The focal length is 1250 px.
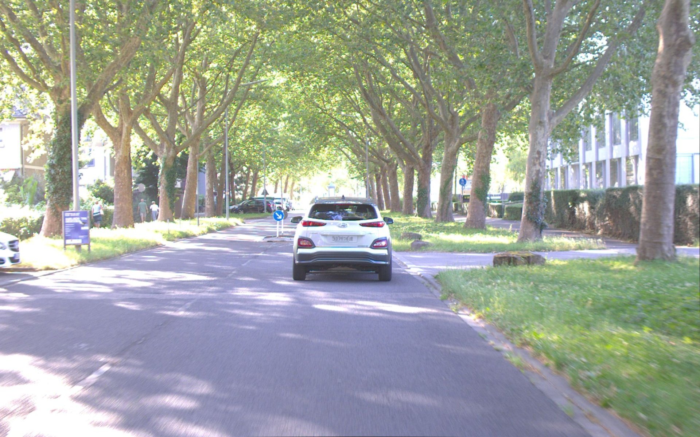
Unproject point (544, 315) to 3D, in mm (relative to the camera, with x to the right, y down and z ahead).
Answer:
(2281, 1162, 14458)

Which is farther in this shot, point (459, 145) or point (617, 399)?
point (459, 145)

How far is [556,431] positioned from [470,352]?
4141 millimetres

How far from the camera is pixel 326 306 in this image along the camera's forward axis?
57.9ft

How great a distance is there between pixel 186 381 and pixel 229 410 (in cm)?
155

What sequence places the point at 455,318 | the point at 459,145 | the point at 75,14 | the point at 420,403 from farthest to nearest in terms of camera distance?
the point at 459,145, the point at 75,14, the point at 455,318, the point at 420,403

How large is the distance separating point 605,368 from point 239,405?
316 centimetres

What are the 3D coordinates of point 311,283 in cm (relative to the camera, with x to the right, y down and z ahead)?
(-64, 123, 2231)

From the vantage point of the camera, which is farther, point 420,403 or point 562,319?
point 562,319

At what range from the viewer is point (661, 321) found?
13.8m

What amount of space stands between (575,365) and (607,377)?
70 centimetres

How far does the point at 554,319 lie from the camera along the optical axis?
14.0m

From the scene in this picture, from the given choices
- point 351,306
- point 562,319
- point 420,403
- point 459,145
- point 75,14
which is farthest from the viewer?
point 459,145

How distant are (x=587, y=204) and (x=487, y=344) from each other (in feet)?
146

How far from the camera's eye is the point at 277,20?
58.1 meters

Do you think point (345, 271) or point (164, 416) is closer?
point (164, 416)

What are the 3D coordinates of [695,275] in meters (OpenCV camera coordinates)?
(5.57, 0.98, 19.99)

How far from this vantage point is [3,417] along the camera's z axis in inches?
342

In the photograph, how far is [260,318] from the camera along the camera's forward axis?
15.8m

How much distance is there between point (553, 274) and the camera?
22.3 metres

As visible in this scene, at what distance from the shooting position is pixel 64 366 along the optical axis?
37.3ft

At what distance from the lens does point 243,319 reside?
15.8 meters

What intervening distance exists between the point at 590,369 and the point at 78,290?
39.2 feet
